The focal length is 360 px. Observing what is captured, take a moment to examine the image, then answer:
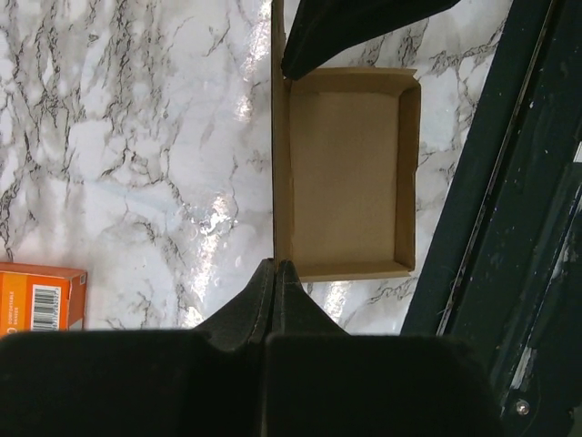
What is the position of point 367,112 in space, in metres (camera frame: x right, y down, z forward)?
(0.052, -0.077, 0.248)

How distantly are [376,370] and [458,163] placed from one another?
266 mm

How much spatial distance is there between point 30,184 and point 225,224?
14.1cm

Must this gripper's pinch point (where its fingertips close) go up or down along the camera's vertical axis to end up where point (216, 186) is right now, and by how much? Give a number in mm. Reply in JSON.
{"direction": "up", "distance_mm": 45}

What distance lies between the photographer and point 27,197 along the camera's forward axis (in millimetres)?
251

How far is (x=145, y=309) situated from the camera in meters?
0.264

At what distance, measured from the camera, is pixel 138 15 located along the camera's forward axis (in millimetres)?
242

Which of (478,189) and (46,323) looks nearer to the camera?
(46,323)

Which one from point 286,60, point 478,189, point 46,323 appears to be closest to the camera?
point 286,60

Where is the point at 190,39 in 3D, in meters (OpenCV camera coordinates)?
(-0.071, -0.127, 0.245)

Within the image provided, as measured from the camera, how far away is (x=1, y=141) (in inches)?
9.70

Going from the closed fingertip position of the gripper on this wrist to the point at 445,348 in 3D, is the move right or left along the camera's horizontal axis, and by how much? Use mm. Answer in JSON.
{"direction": "right", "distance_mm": 20}

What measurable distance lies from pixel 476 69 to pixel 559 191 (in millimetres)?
113

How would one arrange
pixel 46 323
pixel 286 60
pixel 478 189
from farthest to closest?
pixel 478 189 → pixel 46 323 → pixel 286 60

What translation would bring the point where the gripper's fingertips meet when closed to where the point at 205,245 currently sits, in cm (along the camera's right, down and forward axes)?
(-5.8, -0.2, 11.2)

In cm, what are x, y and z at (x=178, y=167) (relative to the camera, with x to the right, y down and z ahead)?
(-8.2, -3.9, 25.4)

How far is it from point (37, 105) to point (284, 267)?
0.230 meters

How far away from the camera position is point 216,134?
0.830ft

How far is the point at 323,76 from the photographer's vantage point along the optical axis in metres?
0.226

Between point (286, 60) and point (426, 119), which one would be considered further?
point (426, 119)

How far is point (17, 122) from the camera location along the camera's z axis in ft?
0.805

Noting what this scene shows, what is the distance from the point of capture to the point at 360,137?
250 mm

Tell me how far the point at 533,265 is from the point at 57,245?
35.9 centimetres

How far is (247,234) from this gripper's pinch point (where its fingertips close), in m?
0.116

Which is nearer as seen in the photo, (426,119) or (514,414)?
(426,119)

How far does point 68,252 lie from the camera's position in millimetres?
257

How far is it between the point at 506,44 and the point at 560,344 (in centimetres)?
23.5
